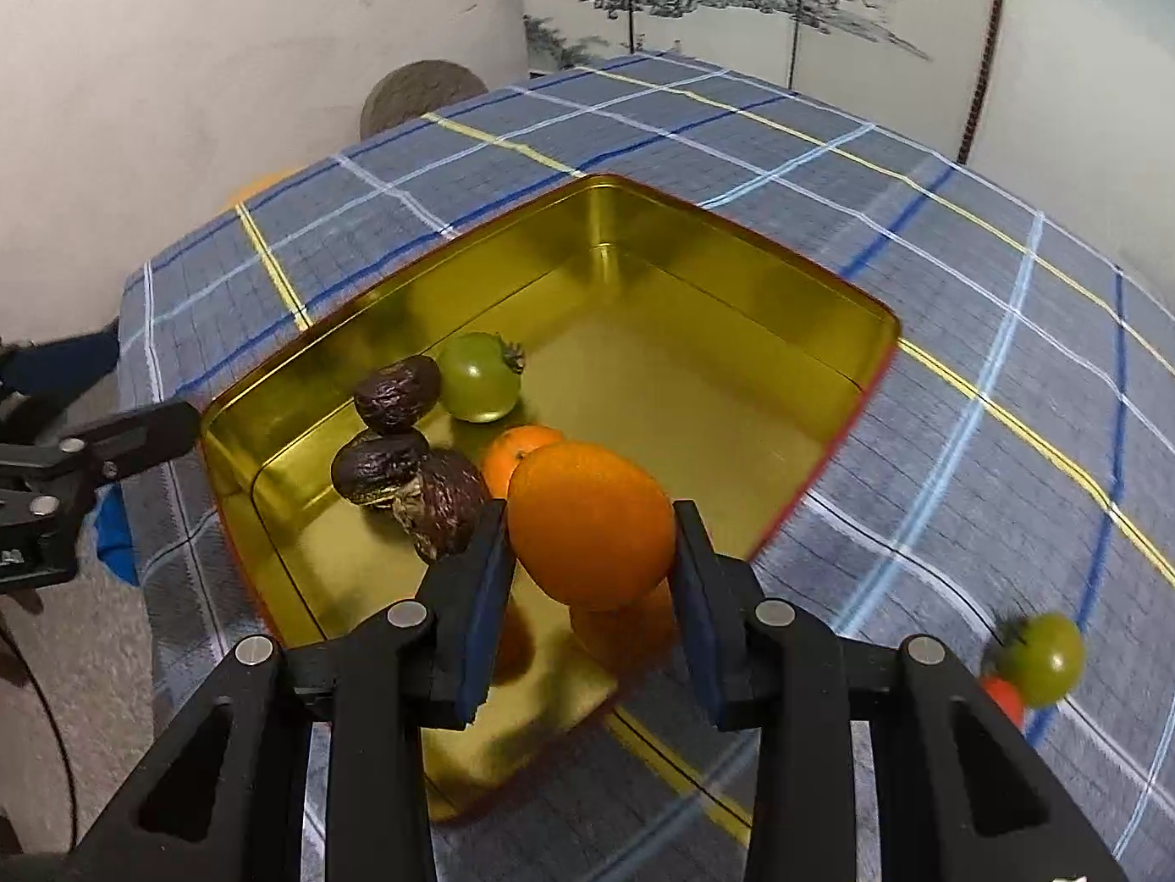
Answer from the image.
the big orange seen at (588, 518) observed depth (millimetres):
97
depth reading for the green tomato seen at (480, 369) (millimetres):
196
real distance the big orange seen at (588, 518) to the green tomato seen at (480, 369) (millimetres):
112
